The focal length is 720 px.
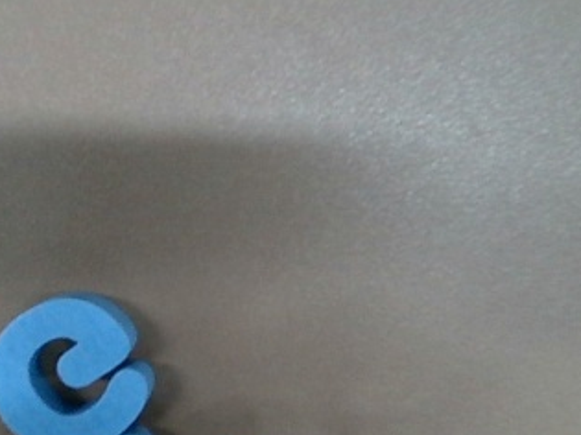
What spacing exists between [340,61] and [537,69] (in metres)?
0.039

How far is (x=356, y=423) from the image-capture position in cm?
15.0

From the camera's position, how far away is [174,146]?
144 millimetres

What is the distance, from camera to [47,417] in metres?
0.139

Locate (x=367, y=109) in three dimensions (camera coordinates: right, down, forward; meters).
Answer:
(0.015, -0.022, 0.146)

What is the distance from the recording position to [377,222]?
0.485 ft

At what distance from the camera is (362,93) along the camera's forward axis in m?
0.146

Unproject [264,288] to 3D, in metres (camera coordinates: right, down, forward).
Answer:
(-0.006, 0.015, 0.147)

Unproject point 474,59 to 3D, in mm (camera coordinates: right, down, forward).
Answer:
(36, -31, 147)

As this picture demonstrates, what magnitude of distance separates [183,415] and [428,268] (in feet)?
0.195

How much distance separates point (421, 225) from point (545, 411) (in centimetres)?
4.7

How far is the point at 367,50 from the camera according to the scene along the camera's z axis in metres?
0.145

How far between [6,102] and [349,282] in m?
0.079

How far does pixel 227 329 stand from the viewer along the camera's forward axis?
0.483ft

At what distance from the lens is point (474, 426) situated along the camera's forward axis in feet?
0.499

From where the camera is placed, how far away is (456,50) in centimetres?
14.7

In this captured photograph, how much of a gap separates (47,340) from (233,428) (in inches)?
1.69

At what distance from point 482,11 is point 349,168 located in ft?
0.133
